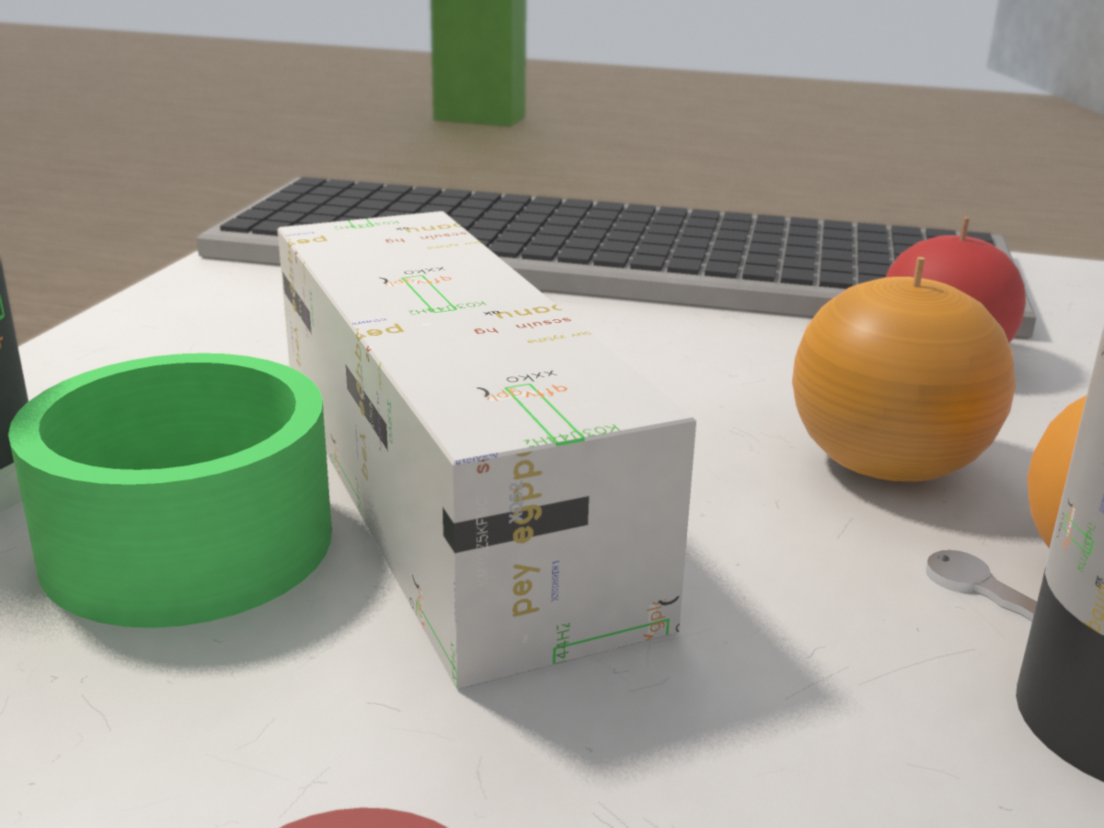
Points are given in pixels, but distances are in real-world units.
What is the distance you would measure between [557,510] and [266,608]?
0.339 feet

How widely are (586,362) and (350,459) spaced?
0.102 metres

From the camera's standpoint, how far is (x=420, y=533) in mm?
327

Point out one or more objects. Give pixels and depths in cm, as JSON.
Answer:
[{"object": "box", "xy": [489, 445], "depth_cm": 29.5}]

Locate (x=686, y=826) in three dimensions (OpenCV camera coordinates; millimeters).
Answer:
(32, 97, 275)

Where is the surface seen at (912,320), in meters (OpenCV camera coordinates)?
(0.121, -0.031, 0.393)

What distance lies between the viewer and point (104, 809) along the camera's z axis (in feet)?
0.908

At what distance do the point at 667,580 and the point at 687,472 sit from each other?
3.4 cm

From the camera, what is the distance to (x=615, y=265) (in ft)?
1.961

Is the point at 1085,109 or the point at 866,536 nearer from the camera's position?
the point at 866,536

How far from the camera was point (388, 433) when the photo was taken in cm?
34.3

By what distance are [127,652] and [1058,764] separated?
25.2 centimetres

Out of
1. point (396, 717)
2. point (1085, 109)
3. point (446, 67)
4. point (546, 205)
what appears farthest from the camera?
point (1085, 109)

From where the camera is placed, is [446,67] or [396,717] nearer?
[396,717]

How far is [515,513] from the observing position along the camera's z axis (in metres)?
0.301

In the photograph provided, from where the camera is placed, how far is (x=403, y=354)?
347 millimetres

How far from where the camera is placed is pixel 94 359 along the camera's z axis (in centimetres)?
51.5

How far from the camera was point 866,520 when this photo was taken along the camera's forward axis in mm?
404
